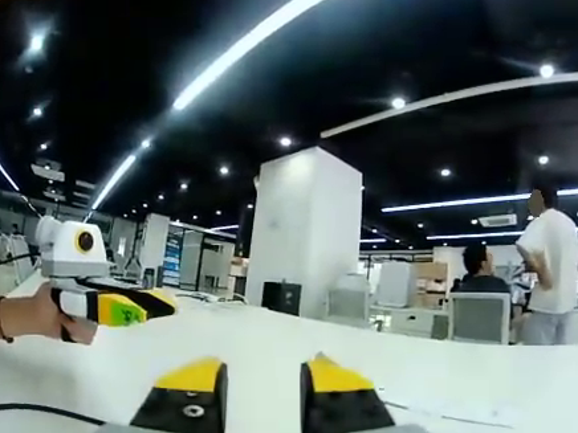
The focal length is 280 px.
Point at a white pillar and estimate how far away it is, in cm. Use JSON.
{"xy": [305, 235], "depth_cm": 299.0}
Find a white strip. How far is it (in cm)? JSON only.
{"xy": [196, 88], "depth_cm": 226.4}
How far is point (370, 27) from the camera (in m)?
1.685
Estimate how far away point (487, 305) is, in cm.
114.1
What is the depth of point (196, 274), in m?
4.870
